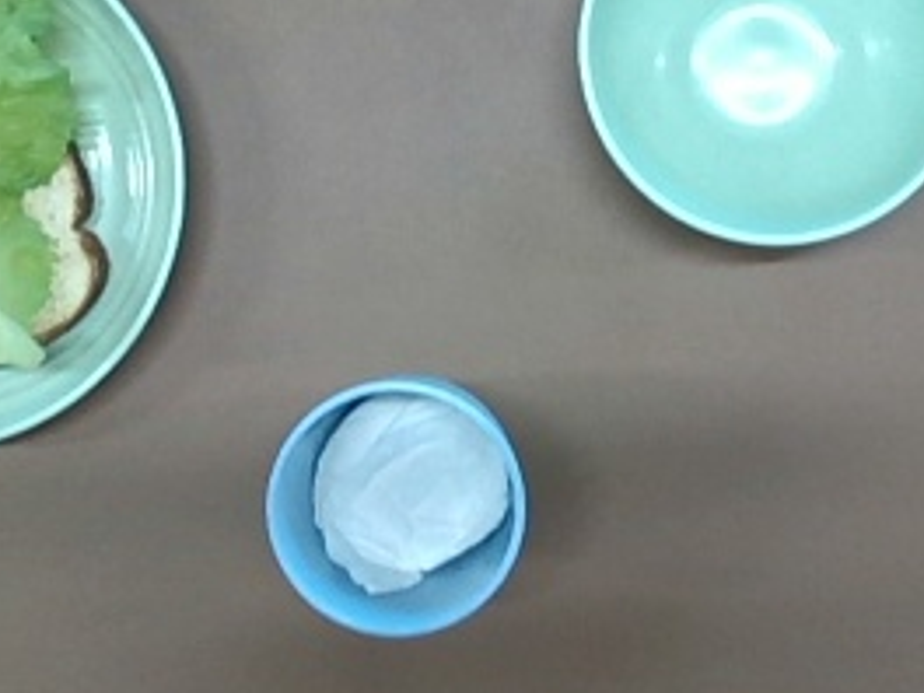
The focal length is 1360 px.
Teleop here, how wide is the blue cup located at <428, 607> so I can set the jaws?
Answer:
84mm
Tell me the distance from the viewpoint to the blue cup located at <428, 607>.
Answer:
438mm
